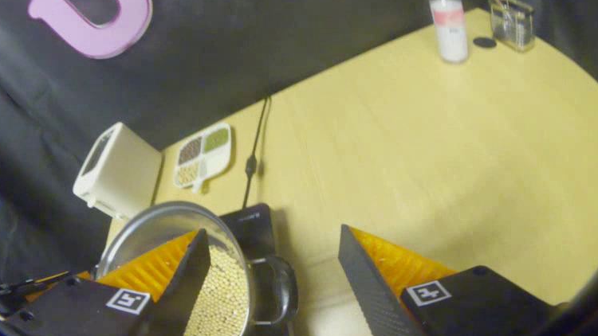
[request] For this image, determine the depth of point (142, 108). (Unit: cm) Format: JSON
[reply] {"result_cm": 51.6}
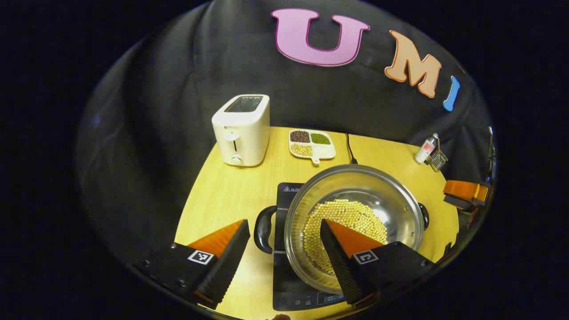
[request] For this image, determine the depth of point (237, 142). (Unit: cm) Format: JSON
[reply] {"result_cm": 30.2}
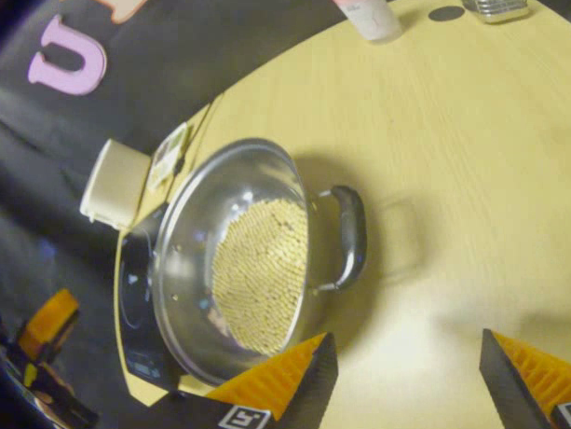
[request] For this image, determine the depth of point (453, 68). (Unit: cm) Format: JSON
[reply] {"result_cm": 26.6}
